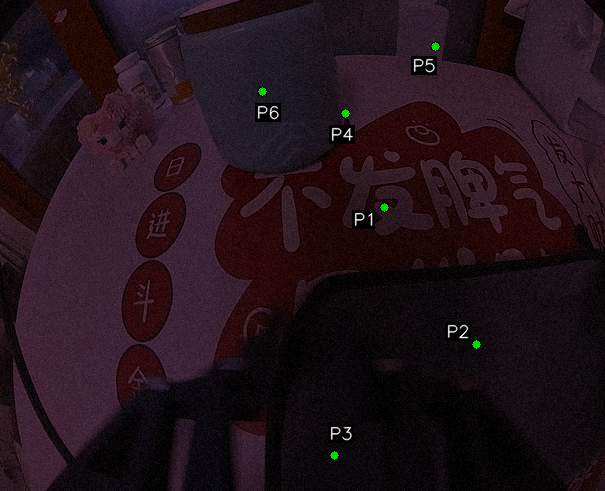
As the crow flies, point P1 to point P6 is 11.4cm.
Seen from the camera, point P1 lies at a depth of 17.7cm.
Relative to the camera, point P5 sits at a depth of 21.2cm.
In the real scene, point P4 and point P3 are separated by 27.6cm, point to point.
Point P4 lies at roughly 23.0cm from the camera.
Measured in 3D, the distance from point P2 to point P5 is 32.1cm.
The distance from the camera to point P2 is 11.8cm.
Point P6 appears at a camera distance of 13.4cm.
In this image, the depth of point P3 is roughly 10.6cm.
